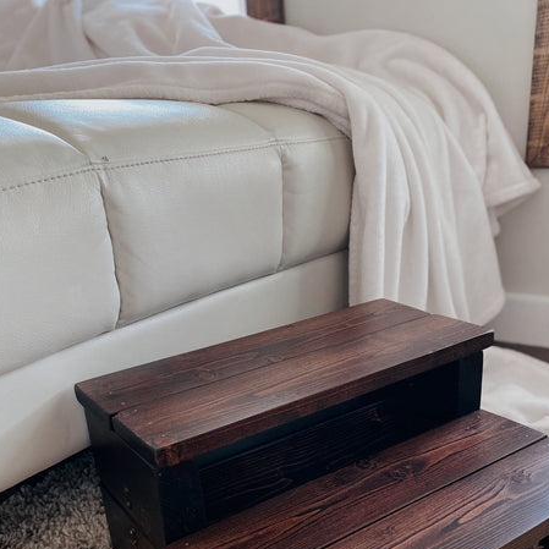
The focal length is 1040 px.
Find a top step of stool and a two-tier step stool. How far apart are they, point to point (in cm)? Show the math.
Top step of stool: pixel (270, 377), depth ≈ 114.8 cm
Two-tier step stool: pixel (325, 497), depth ≈ 111.0 cm
Offset across the image ≈ 14.2 cm
Depth offset = 114.8 - 111.0 = 3.8 cm
Total distance = √(offset across the image² + depth offset²) = √(14.2² + 3.8²) = 14.7 cm
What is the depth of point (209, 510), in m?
1.099
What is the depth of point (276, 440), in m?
1.150
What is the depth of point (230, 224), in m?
1.311
